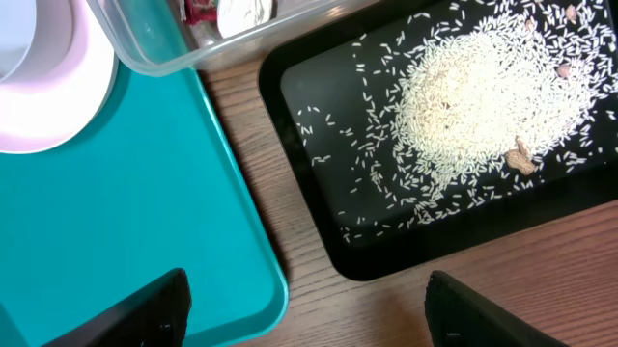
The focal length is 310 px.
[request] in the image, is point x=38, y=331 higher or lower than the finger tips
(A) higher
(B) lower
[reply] B
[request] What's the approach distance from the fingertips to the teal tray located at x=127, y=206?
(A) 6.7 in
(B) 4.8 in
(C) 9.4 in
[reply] A
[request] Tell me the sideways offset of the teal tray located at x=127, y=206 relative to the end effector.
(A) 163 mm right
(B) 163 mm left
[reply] B
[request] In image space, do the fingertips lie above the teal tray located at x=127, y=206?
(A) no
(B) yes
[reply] A
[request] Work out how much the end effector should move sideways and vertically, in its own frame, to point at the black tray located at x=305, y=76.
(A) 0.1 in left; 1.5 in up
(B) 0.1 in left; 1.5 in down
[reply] A
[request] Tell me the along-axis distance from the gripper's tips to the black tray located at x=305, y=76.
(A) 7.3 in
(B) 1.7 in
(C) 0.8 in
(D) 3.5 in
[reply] A
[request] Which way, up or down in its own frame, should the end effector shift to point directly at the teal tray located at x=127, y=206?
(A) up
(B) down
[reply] B
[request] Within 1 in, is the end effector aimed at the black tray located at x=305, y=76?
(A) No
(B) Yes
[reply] A
